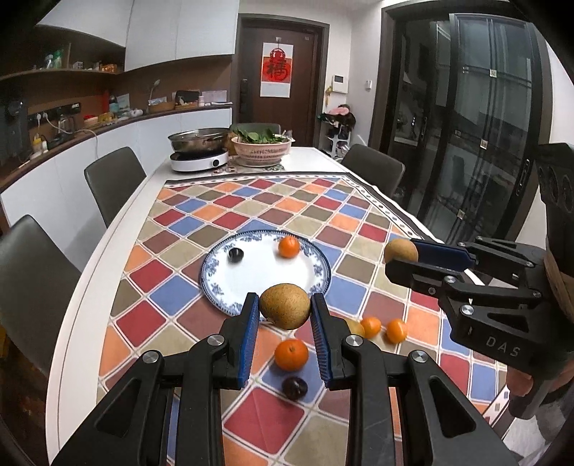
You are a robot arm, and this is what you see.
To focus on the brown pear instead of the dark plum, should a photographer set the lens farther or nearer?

nearer

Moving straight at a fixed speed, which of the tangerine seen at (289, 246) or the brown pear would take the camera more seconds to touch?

the tangerine

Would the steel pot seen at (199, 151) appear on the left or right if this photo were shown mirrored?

right

